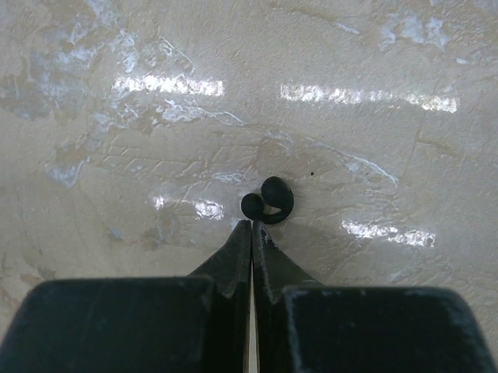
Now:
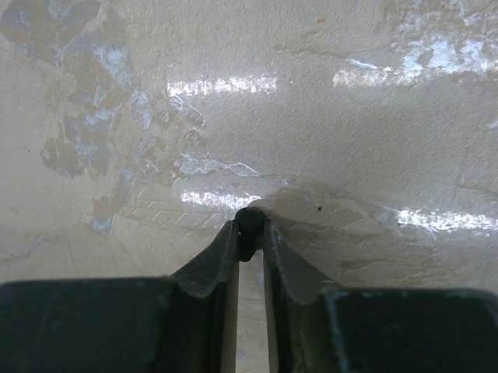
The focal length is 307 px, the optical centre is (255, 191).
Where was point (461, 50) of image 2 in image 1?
[426, 25]
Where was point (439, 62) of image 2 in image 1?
[408, 33]
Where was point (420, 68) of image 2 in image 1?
[394, 37]
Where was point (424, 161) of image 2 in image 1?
[392, 117]
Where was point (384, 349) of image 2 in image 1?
on the gripper
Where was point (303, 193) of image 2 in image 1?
[284, 142]
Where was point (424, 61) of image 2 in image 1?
[397, 31]
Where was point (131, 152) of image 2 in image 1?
[109, 96]
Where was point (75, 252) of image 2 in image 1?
[26, 204]
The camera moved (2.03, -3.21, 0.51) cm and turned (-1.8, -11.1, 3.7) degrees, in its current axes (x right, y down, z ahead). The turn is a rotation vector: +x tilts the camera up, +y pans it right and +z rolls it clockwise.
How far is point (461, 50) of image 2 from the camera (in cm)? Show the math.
Match in image 1: (426, 25)
Lens distortion: small
Corrected for the turn = (426, 25) rotated by (1.8, 11.1, -3.7) degrees = (505, -27)
Shift in y = -27 - 50 = -77 px
Pixels from centre = -27 - 191 = -218 px
Depth = (focal length * move down - pixels from centre * move ahead) / shift = (307 * (-3.21) - (-218) * 0.51) / (-77) = (-985.47 - (-111.18)) / (-77) = -874.29 / (-77) = 11.4 cm
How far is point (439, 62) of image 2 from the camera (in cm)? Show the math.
Match in image 1: (408, 33)
Lens distortion: small
Corrected for the turn = (408, 33) rotated by (1.8, 11.1, -3.7) degrees = (482, -14)
Shift in y = -14 - 62 = -76 px
Pixels from centre = -14 - 191 = -205 px
Depth = (focal length * move down - pixels from centre * move ahead) / shift = (307 * (-3.21) - (-205) * 0.51) / (-76) = (-985.47 - (-104.55)) / (-76) = -880.92 / (-76) = 11.6 cm
